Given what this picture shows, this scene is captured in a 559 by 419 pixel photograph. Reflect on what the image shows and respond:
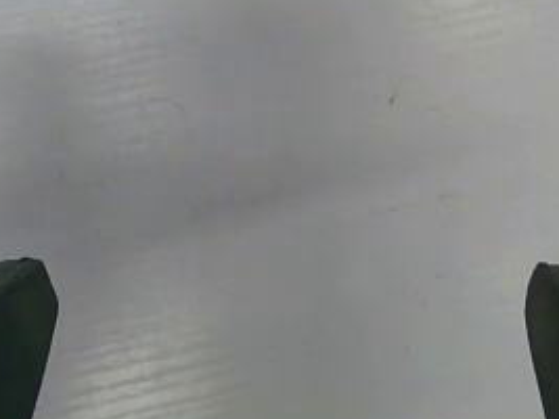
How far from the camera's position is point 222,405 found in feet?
0.80

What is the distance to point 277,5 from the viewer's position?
0.23m

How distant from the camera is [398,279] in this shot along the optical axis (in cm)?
25.3

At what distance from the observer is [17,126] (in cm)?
21.6

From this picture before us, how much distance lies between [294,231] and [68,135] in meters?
0.07

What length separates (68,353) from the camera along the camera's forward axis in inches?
8.96

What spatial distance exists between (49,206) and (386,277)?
10.1cm

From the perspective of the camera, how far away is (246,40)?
0.754ft

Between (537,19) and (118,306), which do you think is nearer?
(118,306)

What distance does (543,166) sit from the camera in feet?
0.86

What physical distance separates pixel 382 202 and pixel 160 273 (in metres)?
0.07

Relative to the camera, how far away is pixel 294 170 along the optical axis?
0.24 metres

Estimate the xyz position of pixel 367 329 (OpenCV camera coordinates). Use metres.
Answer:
(0.027, 0.037, 0.252)

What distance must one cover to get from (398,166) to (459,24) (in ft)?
0.16

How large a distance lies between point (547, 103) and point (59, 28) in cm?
15.1

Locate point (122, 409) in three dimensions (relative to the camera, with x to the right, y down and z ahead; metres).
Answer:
(-0.044, 0.056, 0.234)

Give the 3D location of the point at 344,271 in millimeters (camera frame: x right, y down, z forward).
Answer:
(20, 18, 247)

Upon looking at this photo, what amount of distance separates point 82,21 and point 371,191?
9.6cm

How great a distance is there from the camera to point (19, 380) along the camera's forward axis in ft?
0.46
